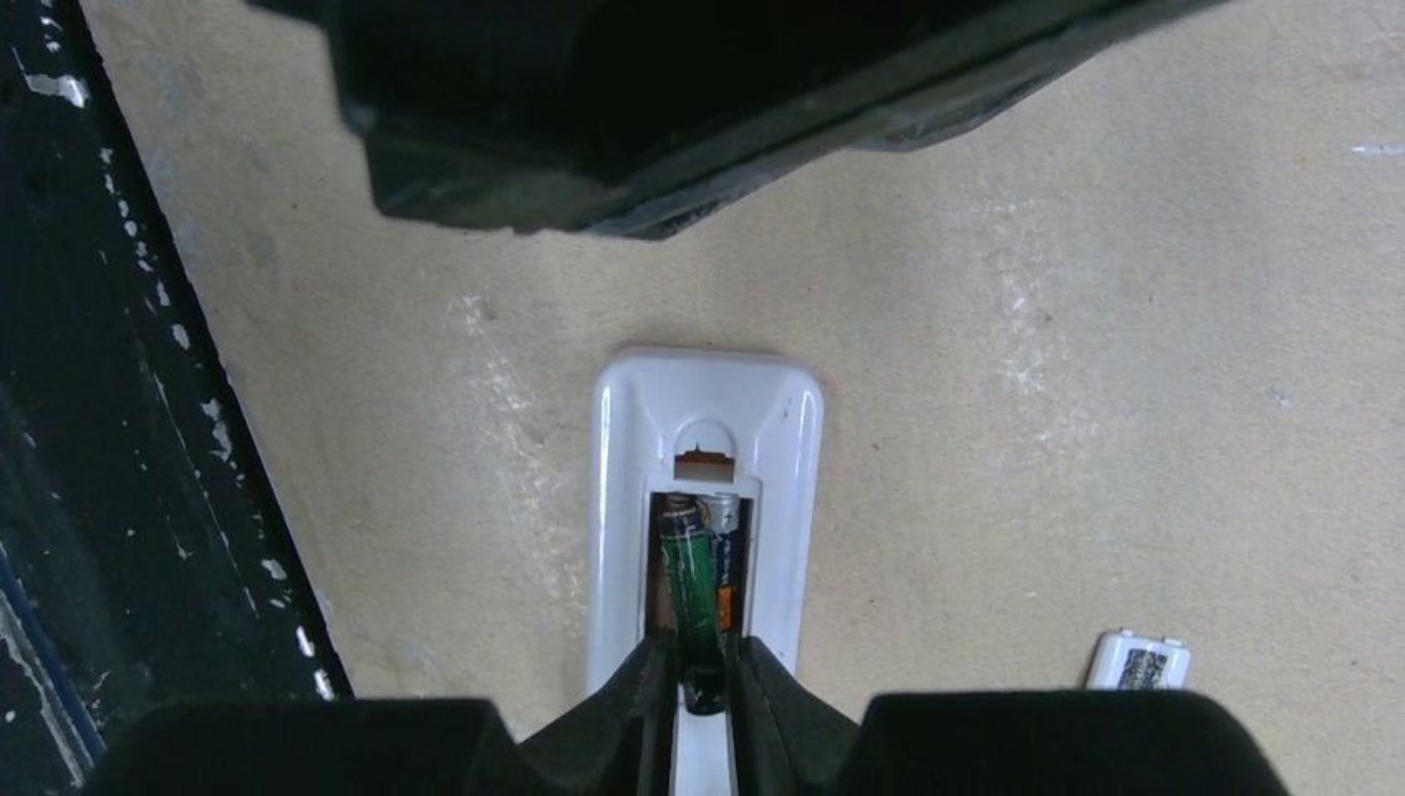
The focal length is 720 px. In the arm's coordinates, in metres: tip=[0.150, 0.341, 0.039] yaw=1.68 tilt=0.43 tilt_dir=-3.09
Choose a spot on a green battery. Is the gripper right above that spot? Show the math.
Green battery: at (685, 539)
Spot straight below the gripper: (706, 530)
Offset right in the picture ≈ -0.005 m
Offset up in the picture ≈ -0.002 m
Picture right, in the arm's axes = (cos(yaw), sin(yaw)) = (cos(1.68), sin(1.68)) = (-0.109, 0.994)
Picture up, in the arm's axes = (-sin(yaw), cos(yaw)) = (-0.994, -0.109)
Move = offset right × picture right + offset up × picture up = -0.005 × (-0.109, 0.994) + (-0.002) × (-0.994, -0.109) = (0.003, -0.005) m
New position = tip + move = (0.150, 0.341) + (0.003, -0.005) = (0.153, 0.336) m
Distance to move = √(0.003² + (-0.005)²) = 0.006 m
Lined up (within 0.02 m)? 0.006 < 0.02, so yes
